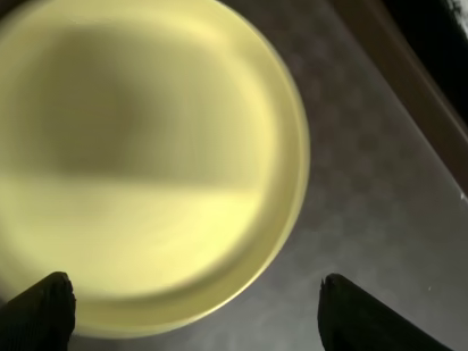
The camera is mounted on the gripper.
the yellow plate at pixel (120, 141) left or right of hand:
Left.
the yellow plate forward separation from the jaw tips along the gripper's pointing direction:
12.5 centimeters.
